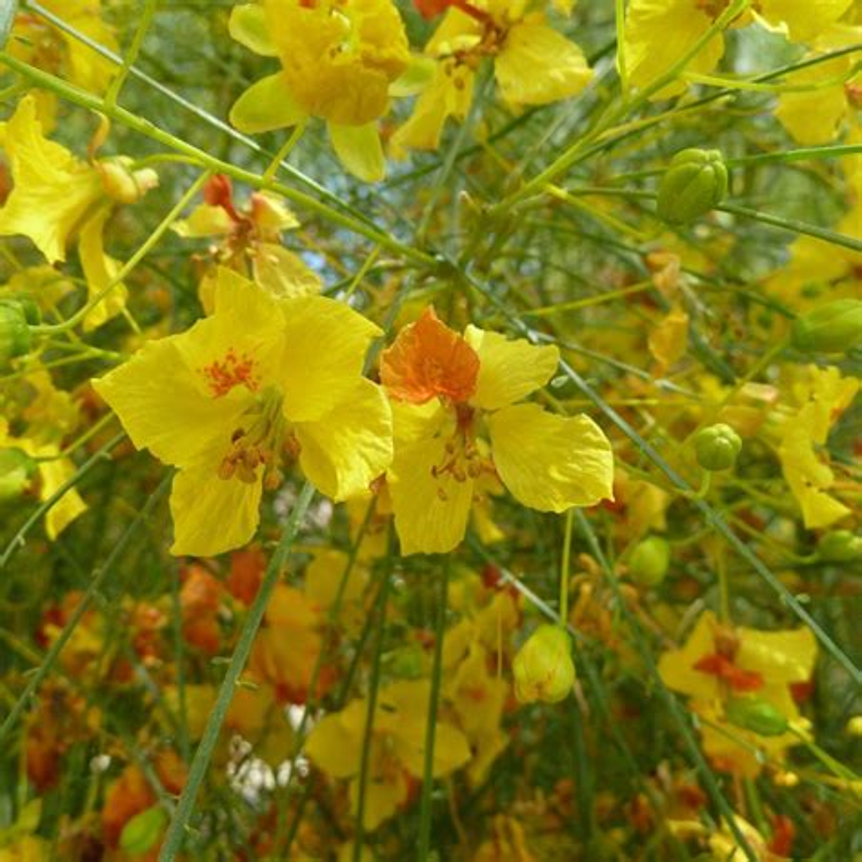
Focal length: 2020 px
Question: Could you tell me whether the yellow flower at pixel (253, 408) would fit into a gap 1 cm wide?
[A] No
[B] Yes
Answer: A

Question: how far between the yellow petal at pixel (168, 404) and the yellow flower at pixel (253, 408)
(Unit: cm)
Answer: 1.3 cm

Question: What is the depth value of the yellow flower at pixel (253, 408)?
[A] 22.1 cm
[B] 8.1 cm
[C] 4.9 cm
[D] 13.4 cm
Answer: A

